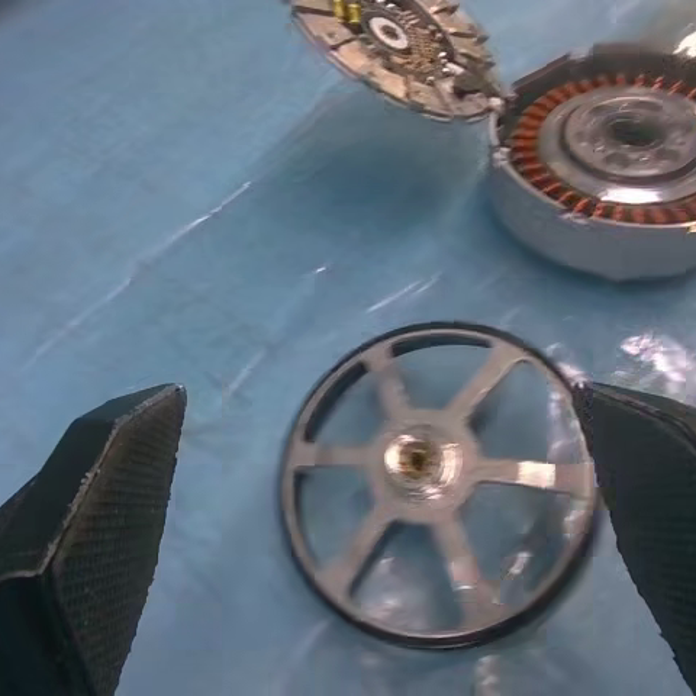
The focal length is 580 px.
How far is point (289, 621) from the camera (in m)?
0.15
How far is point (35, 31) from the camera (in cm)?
36.6
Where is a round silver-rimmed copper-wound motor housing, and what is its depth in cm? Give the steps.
Pixel: (425, 464)
Edge pixels: (396, 331), (477, 644)
Size in pixels = √((477 - 396)² + (644 - 331)²) = 323 px
Physical size ≈ 8.2 cm
Distance from the camera = focal length · physical size / size in pixels = 580 · 8.2 / 323 = 14.7 cm
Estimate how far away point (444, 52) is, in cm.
21.4
